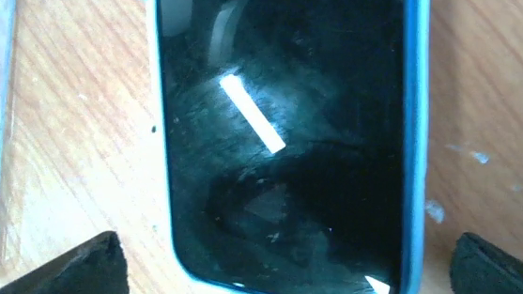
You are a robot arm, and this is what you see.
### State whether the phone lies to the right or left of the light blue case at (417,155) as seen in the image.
left

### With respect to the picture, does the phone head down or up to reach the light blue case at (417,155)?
down

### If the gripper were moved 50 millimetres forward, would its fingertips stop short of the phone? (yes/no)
no

